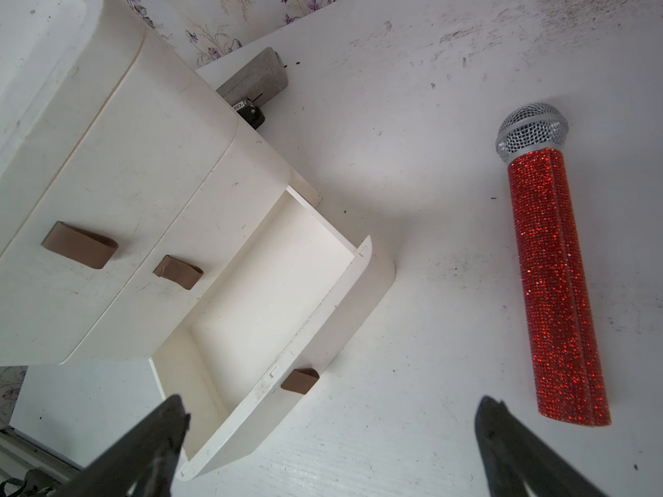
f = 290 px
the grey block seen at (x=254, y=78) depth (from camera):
45 cm.
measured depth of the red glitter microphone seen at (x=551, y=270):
21 cm.
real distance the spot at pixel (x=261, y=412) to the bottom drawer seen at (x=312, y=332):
9 cm.
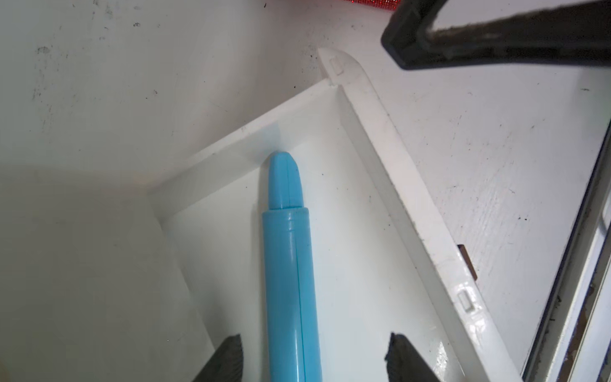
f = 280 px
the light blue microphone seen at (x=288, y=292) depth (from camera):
17 cm.
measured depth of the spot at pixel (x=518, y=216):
26 cm.
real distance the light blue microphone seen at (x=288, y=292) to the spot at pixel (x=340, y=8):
26 cm.
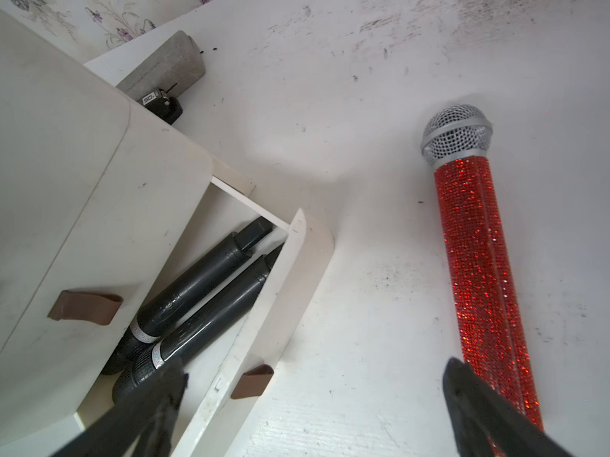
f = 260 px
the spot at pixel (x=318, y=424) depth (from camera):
23 cm.
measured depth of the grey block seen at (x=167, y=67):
37 cm.
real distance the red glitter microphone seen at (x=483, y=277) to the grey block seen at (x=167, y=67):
45 cm.
